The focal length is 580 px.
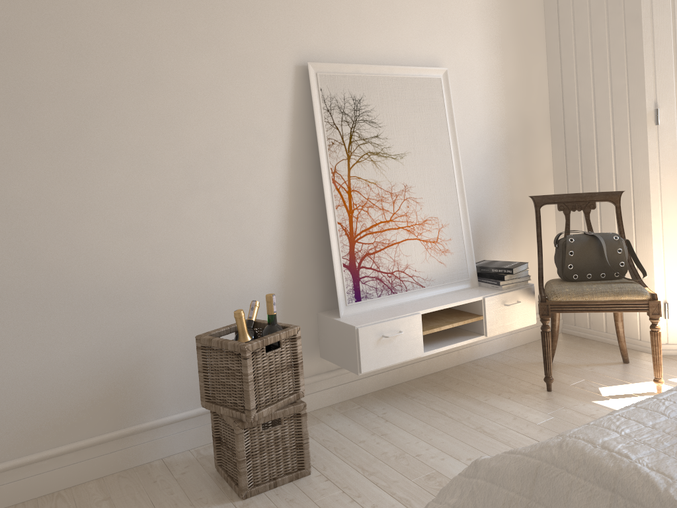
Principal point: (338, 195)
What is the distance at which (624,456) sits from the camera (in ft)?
3.70

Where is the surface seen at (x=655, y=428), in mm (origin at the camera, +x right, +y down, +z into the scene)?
(677, 497, 1245)

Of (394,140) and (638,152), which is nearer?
(394,140)

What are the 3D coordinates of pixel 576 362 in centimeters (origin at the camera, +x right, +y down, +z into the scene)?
(126, 89, 309)

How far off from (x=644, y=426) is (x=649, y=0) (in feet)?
8.31

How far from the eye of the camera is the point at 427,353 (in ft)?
8.72

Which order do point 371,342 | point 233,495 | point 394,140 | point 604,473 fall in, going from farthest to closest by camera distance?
point 394,140, point 371,342, point 233,495, point 604,473

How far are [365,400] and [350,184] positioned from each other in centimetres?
103

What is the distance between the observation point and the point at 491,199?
10.9 feet

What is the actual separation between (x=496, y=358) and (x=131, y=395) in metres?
1.95

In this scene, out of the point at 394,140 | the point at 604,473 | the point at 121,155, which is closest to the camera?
the point at 604,473

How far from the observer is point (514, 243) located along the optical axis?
11.2 feet

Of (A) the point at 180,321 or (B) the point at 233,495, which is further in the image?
(A) the point at 180,321

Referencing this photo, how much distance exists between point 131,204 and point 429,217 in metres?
1.43

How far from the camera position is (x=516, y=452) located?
1.30 metres

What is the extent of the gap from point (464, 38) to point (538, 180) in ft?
3.24

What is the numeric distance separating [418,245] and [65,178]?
1.62 metres

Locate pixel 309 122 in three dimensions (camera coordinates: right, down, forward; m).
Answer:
(-0.14, -0.34, 2.71)

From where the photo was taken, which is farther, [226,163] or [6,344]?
[226,163]

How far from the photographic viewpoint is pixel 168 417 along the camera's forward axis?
236 centimetres

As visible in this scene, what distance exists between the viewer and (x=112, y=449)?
2249mm

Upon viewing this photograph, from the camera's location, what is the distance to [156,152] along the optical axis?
235 cm

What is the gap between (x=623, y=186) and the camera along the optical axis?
3.22 meters
